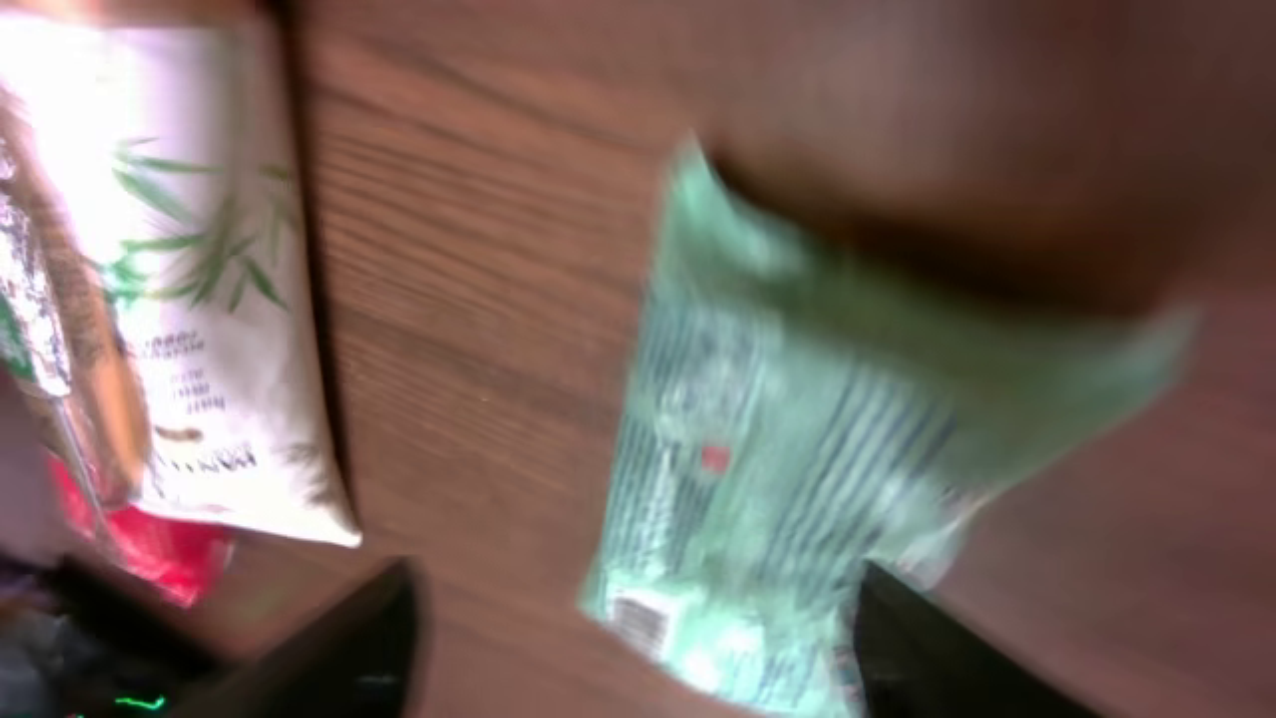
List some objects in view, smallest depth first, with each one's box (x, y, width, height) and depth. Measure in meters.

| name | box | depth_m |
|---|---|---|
| light green packet | [580, 148, 612, 568] | 0.111 |
| white packet | [0, 12, 361, 534] | 0.128 |
| red plastic object | [48, 455, 183, 153] | 0.256 |

